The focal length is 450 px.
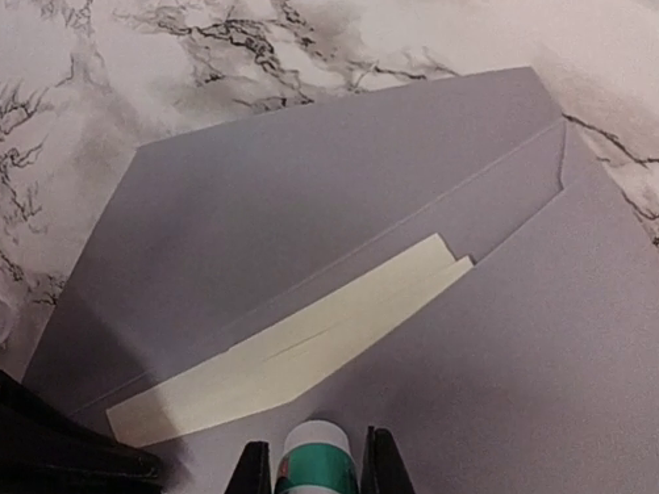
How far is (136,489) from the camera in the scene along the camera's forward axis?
0.116 meters

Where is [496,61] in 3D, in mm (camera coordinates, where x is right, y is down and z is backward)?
(53, -58, -128)

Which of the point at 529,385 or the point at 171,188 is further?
the point at 171,188

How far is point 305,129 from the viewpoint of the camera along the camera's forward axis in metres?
0.139

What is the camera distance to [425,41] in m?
0.135

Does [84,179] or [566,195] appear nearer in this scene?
[566,195]

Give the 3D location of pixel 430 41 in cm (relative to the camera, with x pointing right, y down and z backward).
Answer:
(3.4, -6.6, -13.5)

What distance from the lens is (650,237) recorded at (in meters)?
0.107

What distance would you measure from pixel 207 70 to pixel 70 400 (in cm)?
13.4

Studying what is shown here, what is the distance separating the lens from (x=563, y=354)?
0.107 m

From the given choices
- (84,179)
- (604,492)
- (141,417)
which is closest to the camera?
(604,492)

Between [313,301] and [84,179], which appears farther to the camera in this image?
[84,179]

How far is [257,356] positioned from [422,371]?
0.155 feet

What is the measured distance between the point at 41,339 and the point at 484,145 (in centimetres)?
17.4

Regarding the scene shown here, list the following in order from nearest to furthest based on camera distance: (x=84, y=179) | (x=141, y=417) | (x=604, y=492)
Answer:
(x=604, y=492) < (x=141, y=417) < (x=84, y=179)

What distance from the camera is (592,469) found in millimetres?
98

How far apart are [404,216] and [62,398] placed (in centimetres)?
13.9

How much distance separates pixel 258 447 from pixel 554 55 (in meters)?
0.138

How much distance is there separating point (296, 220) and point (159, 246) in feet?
0.160

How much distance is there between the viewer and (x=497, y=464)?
0.105 m

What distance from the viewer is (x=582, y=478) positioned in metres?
0.098

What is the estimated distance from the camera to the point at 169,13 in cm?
16.7

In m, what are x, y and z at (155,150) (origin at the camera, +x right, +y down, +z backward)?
(-0.063, -0.035, -0.153)
